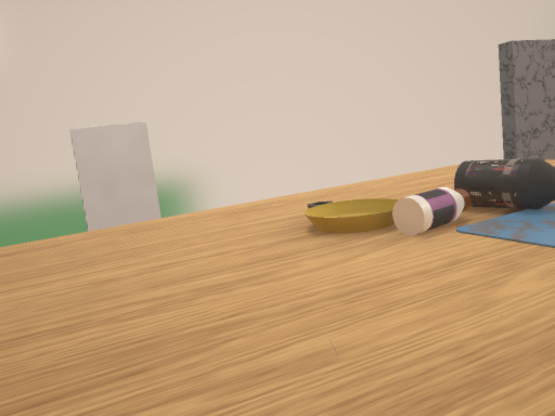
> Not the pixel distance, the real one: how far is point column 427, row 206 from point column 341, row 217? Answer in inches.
4.0
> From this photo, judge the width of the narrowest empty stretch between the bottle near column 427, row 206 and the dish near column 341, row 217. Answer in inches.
0.6
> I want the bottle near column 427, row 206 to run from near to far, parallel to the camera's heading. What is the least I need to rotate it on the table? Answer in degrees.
54
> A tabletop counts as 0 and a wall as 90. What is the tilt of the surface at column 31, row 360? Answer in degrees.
0
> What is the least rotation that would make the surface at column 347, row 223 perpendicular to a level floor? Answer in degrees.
34
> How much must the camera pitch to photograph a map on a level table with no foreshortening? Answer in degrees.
81
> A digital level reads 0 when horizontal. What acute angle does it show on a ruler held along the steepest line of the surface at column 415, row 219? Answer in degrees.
90
